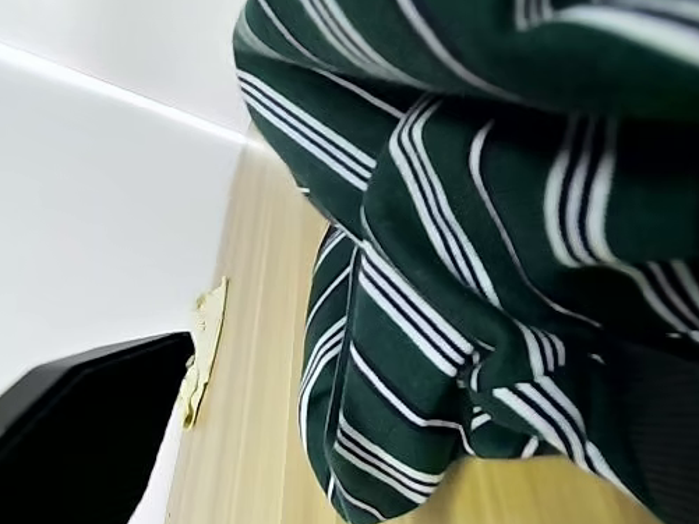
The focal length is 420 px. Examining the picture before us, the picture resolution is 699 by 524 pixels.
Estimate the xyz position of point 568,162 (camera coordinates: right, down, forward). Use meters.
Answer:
(0.033, -0.015, 0.063)

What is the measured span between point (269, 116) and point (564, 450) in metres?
0.097

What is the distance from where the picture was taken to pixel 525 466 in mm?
103

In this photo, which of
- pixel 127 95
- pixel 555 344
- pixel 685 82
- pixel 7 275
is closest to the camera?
pixel 685 82

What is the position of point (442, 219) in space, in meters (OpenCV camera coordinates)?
(0.016, -0.007, 0.074)

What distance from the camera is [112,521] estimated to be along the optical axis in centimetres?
6.8

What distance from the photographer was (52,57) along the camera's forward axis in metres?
0.874

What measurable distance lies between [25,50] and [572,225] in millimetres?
1088

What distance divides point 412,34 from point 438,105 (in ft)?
0.043

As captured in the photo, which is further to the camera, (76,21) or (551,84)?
(76,21)

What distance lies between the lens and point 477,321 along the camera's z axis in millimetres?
79

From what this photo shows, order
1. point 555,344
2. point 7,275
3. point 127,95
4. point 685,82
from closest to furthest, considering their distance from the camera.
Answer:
point 685,82 → point 555,344 → point 7,275 → point 127,95

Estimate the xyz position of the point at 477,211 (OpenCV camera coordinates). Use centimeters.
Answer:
(2.1, -0.8, 6.9)

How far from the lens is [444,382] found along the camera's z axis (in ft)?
0.291

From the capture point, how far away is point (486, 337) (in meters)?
0.079

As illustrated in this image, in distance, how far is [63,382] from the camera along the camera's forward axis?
63mm

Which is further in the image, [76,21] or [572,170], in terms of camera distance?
[76,21]

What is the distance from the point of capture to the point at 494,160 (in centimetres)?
6.5

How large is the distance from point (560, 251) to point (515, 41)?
0.112 ft

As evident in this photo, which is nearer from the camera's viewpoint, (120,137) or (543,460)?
(543,460)

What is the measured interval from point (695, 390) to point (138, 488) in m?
0.091

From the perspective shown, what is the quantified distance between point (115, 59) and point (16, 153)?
0.261 metres

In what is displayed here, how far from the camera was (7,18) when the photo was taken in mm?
819
